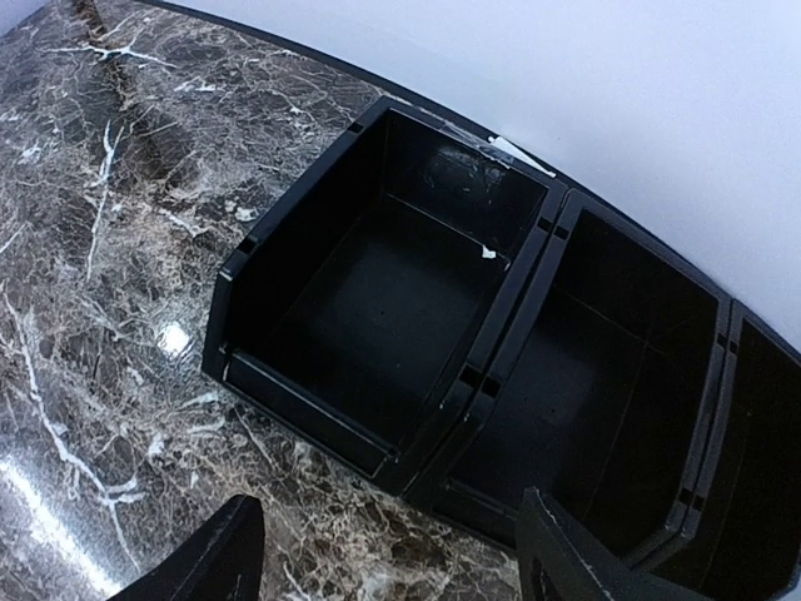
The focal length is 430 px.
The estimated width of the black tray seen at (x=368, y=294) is twelve centimetres.
